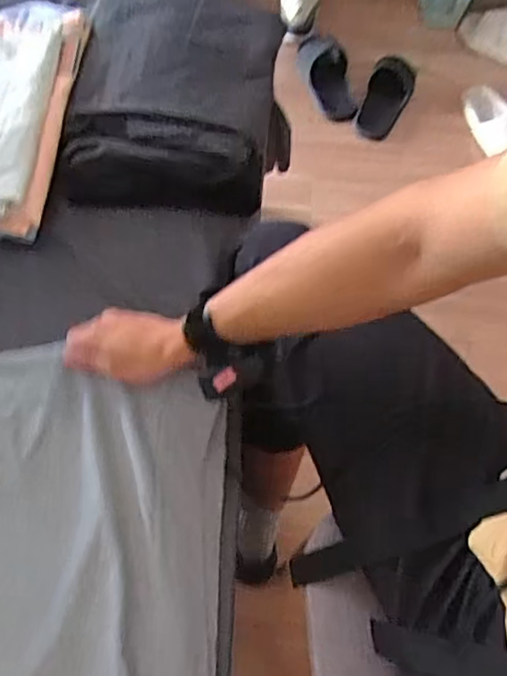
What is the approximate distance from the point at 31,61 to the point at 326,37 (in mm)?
941

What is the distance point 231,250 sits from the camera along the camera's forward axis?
68.9cm

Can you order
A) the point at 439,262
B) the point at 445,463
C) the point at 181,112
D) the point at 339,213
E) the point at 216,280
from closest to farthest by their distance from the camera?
the point at 439,262 < the point at 445,463 < the point at 216,280 < the point at 181,112 < the point at 339,213

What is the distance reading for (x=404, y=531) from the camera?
51.6 cm

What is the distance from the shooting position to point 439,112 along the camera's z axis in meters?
1.538

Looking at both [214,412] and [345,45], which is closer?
[214,412]

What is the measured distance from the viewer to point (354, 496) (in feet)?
1.855

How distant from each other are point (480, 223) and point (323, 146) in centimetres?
114.9

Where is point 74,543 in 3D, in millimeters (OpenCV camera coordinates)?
(-183, 210, 540)

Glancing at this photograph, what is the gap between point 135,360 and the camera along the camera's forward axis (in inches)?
22.71

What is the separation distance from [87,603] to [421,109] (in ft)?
4.595

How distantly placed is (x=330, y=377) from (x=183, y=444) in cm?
16.6

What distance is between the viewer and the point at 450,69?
1.596 metres

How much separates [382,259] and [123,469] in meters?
0.322

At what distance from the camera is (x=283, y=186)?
1385 mm

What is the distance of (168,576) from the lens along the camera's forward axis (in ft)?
1.787

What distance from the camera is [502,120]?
4.800 ft

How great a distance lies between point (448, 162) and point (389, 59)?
0.974 ft

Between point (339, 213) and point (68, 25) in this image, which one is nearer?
point (68, 25)

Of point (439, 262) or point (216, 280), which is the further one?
point (216, 280)

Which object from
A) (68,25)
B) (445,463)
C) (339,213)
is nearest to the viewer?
(445,463)

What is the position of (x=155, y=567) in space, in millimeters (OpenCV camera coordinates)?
(-100, 235, 545)

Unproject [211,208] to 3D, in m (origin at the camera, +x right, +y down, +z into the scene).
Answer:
(-0.059, -0.163, 0.799)
